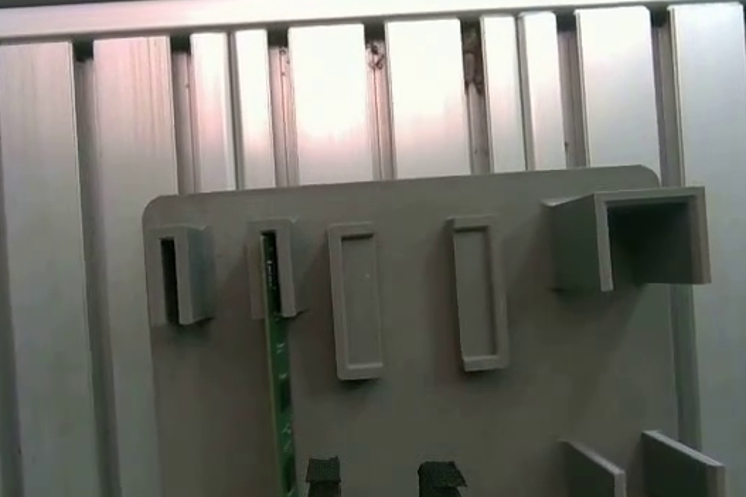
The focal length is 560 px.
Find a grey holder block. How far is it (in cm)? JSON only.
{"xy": [627, 235], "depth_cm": 21.8}
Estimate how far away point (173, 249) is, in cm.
20.3
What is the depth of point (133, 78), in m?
0.228
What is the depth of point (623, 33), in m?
0.231
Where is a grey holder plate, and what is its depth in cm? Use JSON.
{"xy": [446, 341], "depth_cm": 22.0}
